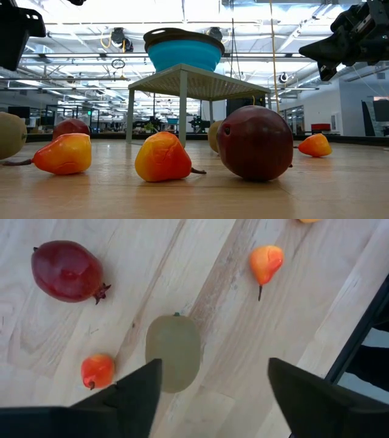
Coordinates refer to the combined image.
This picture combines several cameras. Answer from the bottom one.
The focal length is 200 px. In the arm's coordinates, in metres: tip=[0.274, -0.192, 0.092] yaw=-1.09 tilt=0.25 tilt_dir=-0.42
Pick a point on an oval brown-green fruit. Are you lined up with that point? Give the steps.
Oval brown-green fruit: at (172, 351)
Spot straight below the gripper: (194, 339)
Offset right in the image ≈ -0.019 m
Offset up in the image ≈ -0.007 m
Image right, in the arm's axes = (cos(yaw), sin(yaw)) = (cos(-1.09), sin(-1.09)) = (0.462, -0.887)
Image up, in the arm's axes = (-sin(yaw), cos(yaw)) = (0.887, 0.462)
Move = offset right * image right + offset up * image up = -0.019 * (0.462, -0.887) + (-0.007) * (0.887, 0.462) = (-0.015, 0.014) m
Target = tip + move = (0.274, -0.192) + (-0.015, 0.014) = (0.259, -0.178) m
Length of the move = sqrt((-0.015)^2 + 0.014^2) = 0.021 m
Lined up (within 0.02 m)? 0.021 >= 0.02, so no
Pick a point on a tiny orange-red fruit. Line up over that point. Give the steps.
Tiny orange-red fruit: at (97, 370)
Spot straight below the gripper: (194, 339)
Offset right in the image ≈ -0.085 m
Offset up in the image ≈ -0.029 m
Image right, in the arm's axes = (cos(yaw), sin(yaw)) = (cos(-1.09), sin(-1.09)) = (0.462, -0.887)
Image up, in the arm's axes = (-sin(yaw), cos(yaw)) = (0.887, 0.462)
Move = offset right * image right + offset up * image up = -0.085 * (0.462, -0.887) + (-0.029) * (0.887, 0.462) = (-0.065, 0.062) m
Target = tip + move = (0.274, -0.192) + (-0.065, 0.062) = (0.209, -0.130) m
Length of the move = sqrt((-0.065)^2 + 0.062^2) = 0.090 m
Already lined up (within 0.02 m)? 0.090 >= 0.02, so no
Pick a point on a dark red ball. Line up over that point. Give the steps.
Dark red ball: at (67, 270)
Spot straight below the gripper: (194, 339)
Offset right in the image ≈ -0.092 m
Offset up in the image ≈ 0.055 m
Image right, in the arm's axes = (cos(yaw), sin(yaw)) = (cos(-1.09), sin(-1.09)) = (0.462, -0.887)
Image up, in the arm's axes = (-sin(yaw), cos(yaw)) = (0.887, 0.462)
Move = offset right * image right + offset up * image up = -0.092 * (0.462, -0.887) + 0.055 * (0.887, 0.462) = (0.006, 0.107) m
Target = tip + move = (0.274, -0.192) + (0.006, 0.107) = (0.280, -0.085) m
Length of the move = sqrt(0.006^2 + 0.107^2) = 0.107 m
Already lined up (within 0.02 m)? 0.107 >= 0.02, so no
